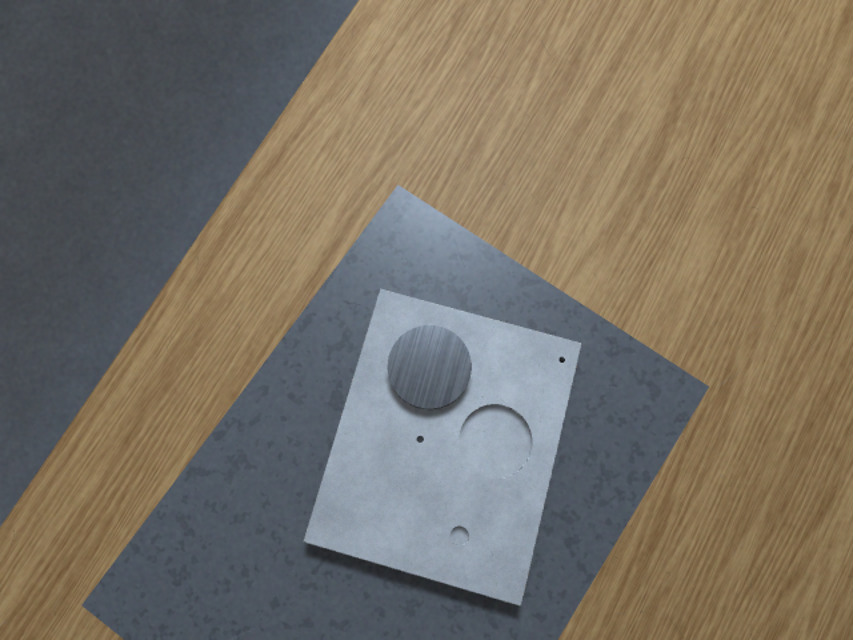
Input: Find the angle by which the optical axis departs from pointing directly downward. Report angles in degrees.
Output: 13 degrees
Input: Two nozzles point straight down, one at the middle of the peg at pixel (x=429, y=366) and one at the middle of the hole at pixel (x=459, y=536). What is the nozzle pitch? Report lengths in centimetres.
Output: 10.5 centimetres
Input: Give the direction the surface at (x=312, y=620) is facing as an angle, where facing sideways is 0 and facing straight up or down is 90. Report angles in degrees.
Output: 90 degrees
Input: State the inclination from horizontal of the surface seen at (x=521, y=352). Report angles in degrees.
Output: 0 degrees
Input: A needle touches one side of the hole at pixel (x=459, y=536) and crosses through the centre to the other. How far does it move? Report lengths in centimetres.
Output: 1.2 centimetres
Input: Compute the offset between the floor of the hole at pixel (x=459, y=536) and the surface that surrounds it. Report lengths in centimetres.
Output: 0.4 centimetres
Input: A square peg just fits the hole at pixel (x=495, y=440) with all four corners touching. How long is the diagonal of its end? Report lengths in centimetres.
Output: 4.6 centimetres
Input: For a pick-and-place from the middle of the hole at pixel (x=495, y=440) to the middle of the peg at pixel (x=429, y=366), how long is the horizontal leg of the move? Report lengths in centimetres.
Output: 6.2 centimetres
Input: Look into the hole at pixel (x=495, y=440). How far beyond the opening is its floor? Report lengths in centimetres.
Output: 0.5 centimetres
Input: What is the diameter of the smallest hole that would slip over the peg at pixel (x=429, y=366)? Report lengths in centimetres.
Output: 5.3 centimetres
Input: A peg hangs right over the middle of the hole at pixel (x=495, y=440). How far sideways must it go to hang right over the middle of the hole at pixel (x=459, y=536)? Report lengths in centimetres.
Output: 6.2 centimetres
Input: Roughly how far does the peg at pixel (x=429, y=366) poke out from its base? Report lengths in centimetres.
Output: 0.8 centimetres
